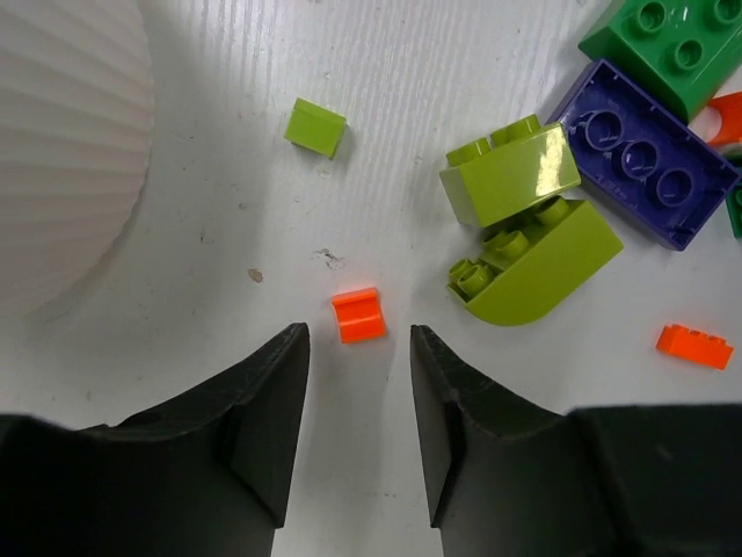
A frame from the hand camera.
**Question:** Assuming grippers parked at each side edge of the image and the closer one picks things up, will the left gripper pick up the round white divided plastic dish at column 75, row 76?
**Answer:** yes

**Question:** Which direction, left or right, would a camera pan that heads away from the blue brick at column 663, row 179?
**Answer:** left

**Question:** Which side of the photo is the blue brick at column 663, row 179 on, right or left?
**Answer:** right

